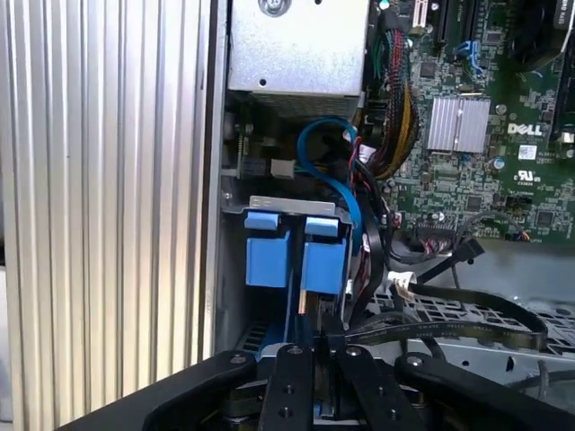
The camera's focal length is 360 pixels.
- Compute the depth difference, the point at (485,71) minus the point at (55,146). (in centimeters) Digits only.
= -8.1
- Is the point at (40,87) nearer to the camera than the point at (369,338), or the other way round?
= point at (369,338)
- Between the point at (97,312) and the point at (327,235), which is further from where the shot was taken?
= point at (97,312)
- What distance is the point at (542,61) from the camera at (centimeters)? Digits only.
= 22.6
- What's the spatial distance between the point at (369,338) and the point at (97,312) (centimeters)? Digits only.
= 32.1
